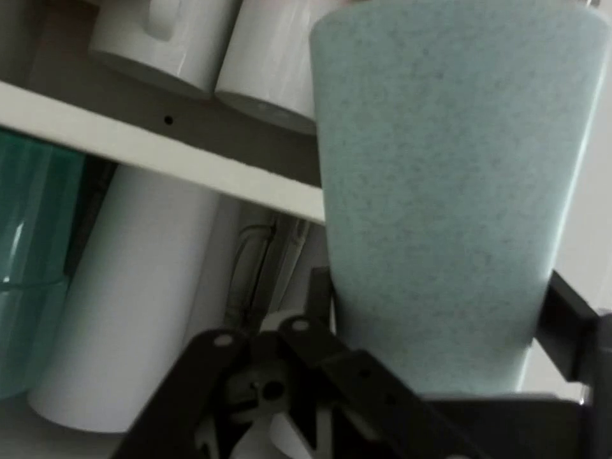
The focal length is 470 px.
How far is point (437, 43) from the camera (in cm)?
10.5
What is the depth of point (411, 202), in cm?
12.0
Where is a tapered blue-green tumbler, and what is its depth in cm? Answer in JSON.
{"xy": [456, 80], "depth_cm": 10.7}
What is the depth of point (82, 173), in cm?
27.2
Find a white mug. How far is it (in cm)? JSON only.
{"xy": [159, 40], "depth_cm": 32.9}
